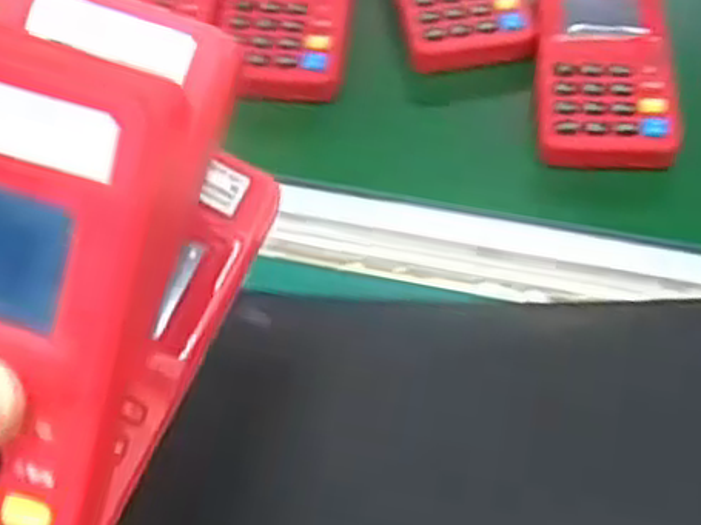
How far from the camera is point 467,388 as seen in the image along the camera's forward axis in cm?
38.9

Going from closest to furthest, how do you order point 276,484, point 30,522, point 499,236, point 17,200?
1. point 17,200
2. point 30,522
3. point 276,484
4. point 499,236

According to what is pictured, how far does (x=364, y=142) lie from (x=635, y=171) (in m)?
0.13

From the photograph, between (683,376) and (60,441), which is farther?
(683,376)

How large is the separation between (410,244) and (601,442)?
0.373ft

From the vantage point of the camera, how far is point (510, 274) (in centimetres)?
43.2

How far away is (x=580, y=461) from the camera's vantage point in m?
0.38

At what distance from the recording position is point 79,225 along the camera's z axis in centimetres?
20.8

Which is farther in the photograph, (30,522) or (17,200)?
(30,522)

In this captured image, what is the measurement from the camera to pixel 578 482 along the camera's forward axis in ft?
1.25

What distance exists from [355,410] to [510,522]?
6.8 centimetres

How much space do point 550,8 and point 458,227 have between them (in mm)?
129

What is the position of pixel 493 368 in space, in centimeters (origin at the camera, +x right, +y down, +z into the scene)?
(5.4, 3.9, 38.9)

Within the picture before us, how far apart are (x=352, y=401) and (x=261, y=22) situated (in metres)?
0.20

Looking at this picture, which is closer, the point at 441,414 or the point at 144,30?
the point at 144,30

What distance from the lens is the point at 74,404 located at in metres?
0.22

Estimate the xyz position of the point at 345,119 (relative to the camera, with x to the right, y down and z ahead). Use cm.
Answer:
(-0.2, -6.7, 47.7)

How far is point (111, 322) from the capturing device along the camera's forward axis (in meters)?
0.21

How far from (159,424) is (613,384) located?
176mm

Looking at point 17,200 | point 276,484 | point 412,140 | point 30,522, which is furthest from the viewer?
point 412,140

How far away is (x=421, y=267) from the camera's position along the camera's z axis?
43.9 cm

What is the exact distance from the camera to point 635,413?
0.38 metres

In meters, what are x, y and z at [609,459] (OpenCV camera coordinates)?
(0.095, 0.071, 0.379)
